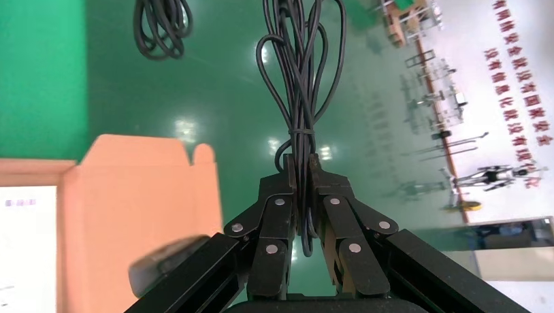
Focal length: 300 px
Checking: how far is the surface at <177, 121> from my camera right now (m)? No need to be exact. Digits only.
0.61
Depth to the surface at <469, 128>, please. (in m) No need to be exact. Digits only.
4.54
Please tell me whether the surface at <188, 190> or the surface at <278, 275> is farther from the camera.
surface at <188, 190>
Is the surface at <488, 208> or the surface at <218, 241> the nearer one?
surface at <218, 241>
